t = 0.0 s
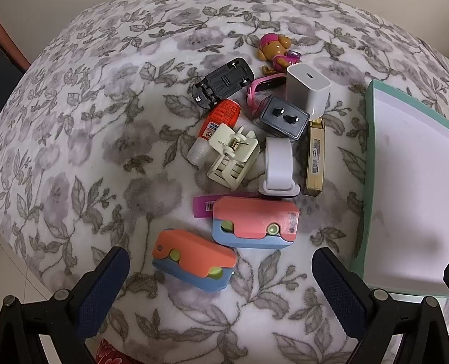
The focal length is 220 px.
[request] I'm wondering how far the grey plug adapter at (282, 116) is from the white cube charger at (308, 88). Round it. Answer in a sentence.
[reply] A straight line from the white cube charger at (308, 88) to the grey plug adapter at (282, 116) would be 4 centimetres long.
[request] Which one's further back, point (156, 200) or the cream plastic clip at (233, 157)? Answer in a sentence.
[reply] Checking point (156, 200) against the cream plastic clip at (233, 157), the farther from the camera turns out to be point (156, 200).
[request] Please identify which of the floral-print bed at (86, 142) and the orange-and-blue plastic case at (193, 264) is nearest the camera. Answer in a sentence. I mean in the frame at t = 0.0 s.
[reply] Of the floral-print bed at (86, 142) and the orange-and-blue plastic case at (193, 264), the camera is closer to the orange-and-blue plastic case.
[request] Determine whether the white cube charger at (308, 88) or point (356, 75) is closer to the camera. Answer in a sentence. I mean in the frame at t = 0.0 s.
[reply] Between point (356, 75) and the white cube charger at (308, 88), the nearer to the camera turns out to be the white cube charger at (308, 88).
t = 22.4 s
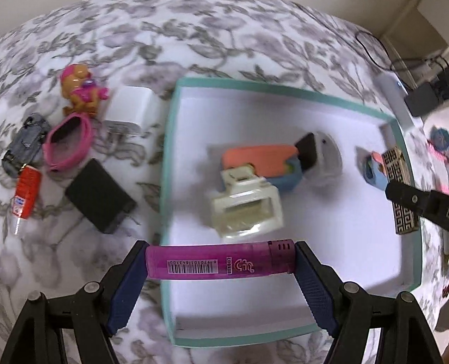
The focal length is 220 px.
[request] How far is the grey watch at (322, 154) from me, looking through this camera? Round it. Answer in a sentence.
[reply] Seen from the camera, the grey watch at (322, 154) lies at a depth of 18 centimetres.
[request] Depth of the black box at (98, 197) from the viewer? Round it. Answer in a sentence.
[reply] From where the picture was taken, the black box at (98, 197) is about 15 centimetres away.
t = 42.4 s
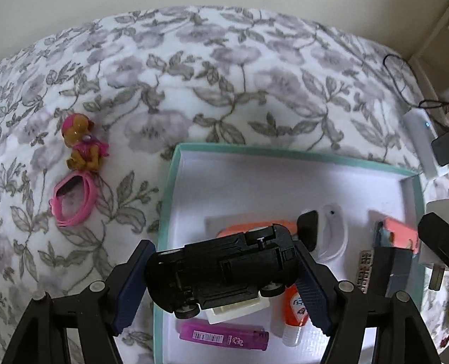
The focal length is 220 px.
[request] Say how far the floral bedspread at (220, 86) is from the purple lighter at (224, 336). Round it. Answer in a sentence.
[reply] The vector from the floral bedspread at (220, 86) to the purple lighter at (224, 336) has a length of 27 centimetres.
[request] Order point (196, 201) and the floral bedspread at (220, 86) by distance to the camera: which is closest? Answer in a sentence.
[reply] Out of point (196, 201) and the floral bedspread at (220, 86), closest to the camera is point (196, 201).
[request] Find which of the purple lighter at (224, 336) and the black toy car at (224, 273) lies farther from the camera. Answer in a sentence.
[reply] Of the purple lighter at (224, 336) and the black toy car at (224, 273), the more distant from the viewpoint is the purple lighter.
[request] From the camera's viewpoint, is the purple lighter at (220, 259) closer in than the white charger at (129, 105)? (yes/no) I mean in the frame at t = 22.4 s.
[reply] yes
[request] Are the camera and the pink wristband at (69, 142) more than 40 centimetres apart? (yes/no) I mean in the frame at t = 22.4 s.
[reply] no
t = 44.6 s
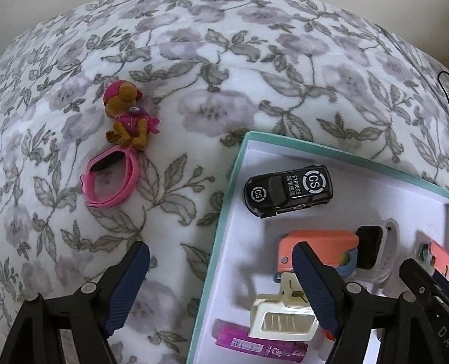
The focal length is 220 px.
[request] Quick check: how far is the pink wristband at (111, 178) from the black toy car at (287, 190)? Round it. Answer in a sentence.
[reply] Between the pink wristband at (111, 178) and the black toy car at (287, 190), the distance is 16 centimetres.
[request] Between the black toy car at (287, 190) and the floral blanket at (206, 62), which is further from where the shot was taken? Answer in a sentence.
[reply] As for the floral blanket at (206, 62) and the black toy car at (287, 190), the farther away is the floral blanket.
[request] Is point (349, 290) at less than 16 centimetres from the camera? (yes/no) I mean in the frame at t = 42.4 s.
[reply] yes
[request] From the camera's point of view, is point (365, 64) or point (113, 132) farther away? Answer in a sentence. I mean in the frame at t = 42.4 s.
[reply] Between point (113, 132) and point (365, 64), the greater distance from the camera belongs to point (365, 64).
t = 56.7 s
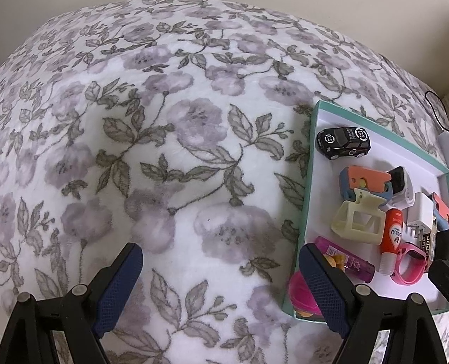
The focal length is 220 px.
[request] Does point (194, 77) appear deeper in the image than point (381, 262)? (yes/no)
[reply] yes
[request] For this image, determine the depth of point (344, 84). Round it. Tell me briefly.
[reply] The camera is separated from point (344, 84) by 29 centimetres.
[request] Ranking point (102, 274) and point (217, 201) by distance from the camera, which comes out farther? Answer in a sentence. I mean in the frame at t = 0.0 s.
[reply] Between point (102, 274) and point (217, 201), the greater distance from the camera belongs to point (217, 201).
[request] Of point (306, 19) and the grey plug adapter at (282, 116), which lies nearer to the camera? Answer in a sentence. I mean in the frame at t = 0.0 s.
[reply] For point (306, 19) versus the grey plug adapter at (282, 116), closer to the camera is the grey plug adapter at (282, 116).
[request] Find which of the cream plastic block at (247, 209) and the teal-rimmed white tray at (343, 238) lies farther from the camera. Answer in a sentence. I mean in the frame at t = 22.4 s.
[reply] Depth comparison of the cream plastic block at (247, 209) and the teal-rimmed white tray at (343, 238): the farther is the teal-rimmed white tray.
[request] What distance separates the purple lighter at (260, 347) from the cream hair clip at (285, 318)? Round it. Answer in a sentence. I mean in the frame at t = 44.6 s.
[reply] In the real scene, the purple lighter at (260, 347) and the cream hair clip at (285, 318) are separated by 4 centimetres, point to point.
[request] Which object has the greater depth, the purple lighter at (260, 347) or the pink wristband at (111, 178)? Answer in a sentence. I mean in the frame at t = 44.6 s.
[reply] Of the purple lighter at (260, 347) and the pink wristband at (111, 178), the more remote from the camera is the pink wristband.
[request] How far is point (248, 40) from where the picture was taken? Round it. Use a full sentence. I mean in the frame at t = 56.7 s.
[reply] The distance between the camera and point (248, 40) comes out to 31 centimetres.
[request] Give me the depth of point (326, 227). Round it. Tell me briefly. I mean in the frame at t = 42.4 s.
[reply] The distance from the camera to point (326, 227) is 20 centimetres.
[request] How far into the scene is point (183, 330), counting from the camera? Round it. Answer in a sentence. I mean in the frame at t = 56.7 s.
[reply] From where the picture was taken, point (183, 330) is about 16 centimetres away.
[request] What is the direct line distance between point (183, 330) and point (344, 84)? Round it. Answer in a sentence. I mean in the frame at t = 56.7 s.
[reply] Measured point to point, point (183, 330) and point (344, 84) are 40 centimetres apart.
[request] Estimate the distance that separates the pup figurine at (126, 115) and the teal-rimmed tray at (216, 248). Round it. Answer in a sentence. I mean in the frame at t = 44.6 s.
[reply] The straight-line distance between the pup figurine at (126, 115) and the teal-rimmed tray at (216, 248) is 15 centimetres.
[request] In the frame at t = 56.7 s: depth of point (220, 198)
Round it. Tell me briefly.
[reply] Point (220, 198) has a depth from the camera of 21 centimetres.
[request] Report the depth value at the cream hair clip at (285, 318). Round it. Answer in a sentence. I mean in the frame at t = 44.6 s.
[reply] Judging by eye, the cream hair clip at (285, 318) is 13 centimetres from the camera.
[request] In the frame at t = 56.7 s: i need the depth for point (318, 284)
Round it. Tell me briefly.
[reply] In camera coordinates, point (318, 284) has a depth of 8 centimetres.
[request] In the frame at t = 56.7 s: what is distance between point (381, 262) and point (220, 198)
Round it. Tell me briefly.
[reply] The distance of point (381, 262) from point (220, 198) is about 19 centimetres.
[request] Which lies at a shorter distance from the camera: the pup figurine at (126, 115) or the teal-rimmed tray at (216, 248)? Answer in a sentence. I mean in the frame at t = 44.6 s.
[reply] Of the pup figurine at (126, 115) and the teal-rimmed tray at (216, 248), the camera is closer to the teal-rimmed tray.
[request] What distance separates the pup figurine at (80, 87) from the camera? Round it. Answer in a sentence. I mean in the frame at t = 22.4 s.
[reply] The scene depth at the pup figurine at (80, 87) is 18 centimetres.
